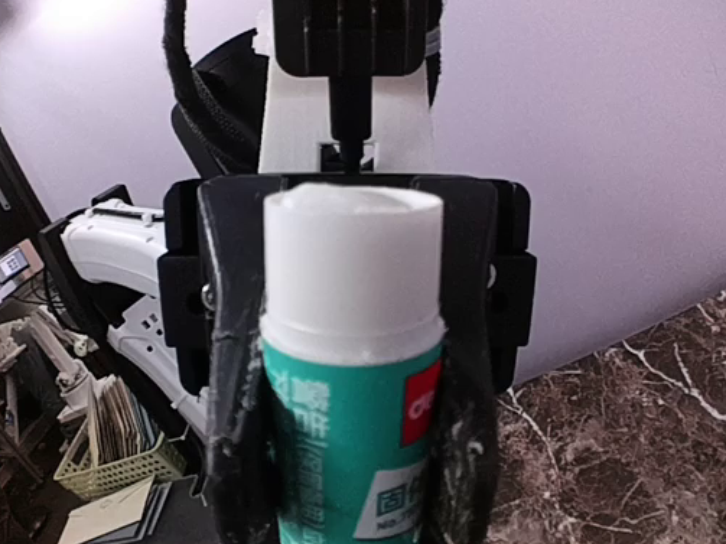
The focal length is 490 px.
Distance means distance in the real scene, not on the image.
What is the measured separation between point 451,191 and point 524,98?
47.5cm

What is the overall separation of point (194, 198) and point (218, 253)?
0.054 metres

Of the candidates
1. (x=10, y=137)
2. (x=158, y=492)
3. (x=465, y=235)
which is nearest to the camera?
(x=465, y=235)

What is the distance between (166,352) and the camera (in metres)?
0.406

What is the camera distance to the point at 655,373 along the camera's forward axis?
1.617ft

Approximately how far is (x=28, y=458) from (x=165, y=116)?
3276mm

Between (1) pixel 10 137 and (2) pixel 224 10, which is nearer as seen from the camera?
(2) pixel 224 10

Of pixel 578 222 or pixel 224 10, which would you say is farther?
pixel 578 222

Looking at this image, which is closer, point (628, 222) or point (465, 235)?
point (465, 235)

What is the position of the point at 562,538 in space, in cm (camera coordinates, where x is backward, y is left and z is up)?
(-37.8, -18.3, -23.9)

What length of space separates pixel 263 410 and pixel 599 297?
0.623m

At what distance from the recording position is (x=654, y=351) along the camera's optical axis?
52.5cm

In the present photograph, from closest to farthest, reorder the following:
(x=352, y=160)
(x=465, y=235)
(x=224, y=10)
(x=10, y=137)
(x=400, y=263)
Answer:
(x=400, y=263) < (x=465, y=235) < (x=352, y=160) < (x=224, y=10) < (x=10, y=137)

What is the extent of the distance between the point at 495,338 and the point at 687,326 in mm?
537

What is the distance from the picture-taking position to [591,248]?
0.572 meters

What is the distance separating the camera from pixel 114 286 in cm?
41.0

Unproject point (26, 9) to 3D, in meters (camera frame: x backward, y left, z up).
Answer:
(-0.471, 0.427, 0.343)

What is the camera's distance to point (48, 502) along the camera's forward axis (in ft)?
7.713

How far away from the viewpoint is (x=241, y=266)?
81 millimetres

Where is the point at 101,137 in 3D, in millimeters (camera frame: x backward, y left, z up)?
(-541, 322, 169)

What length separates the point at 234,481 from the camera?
0.169 feet

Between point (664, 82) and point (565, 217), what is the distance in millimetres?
217

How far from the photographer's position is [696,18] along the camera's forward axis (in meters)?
0.466
